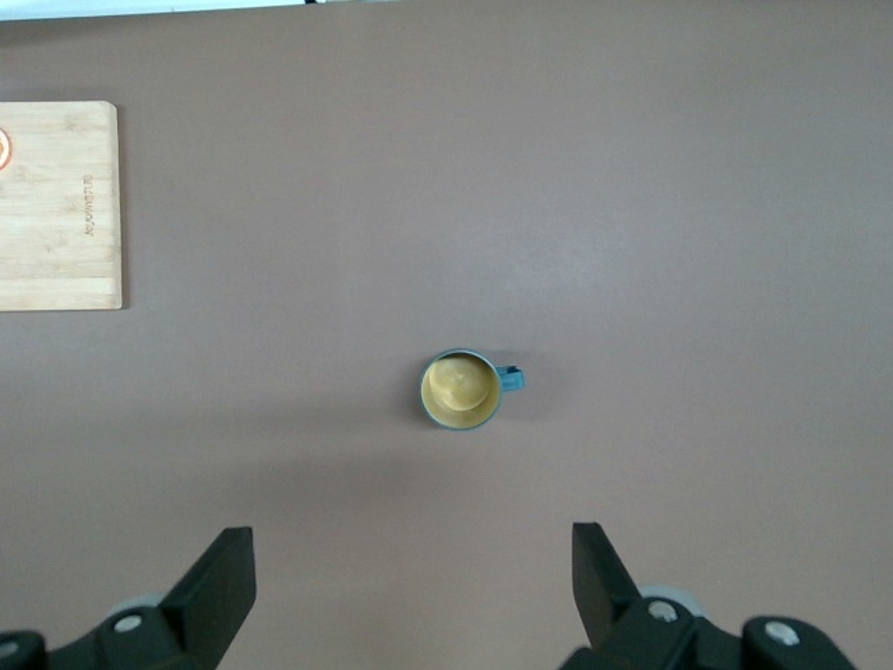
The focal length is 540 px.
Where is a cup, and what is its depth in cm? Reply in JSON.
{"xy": [463, 387], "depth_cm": 61.7}
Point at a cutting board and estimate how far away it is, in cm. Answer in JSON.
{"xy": [60, 205], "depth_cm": 62.4}
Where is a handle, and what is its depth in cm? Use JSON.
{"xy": [509, 376], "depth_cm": 59.3}
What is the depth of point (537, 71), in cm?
62.2
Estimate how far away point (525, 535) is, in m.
0.643
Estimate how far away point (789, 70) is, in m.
0.615
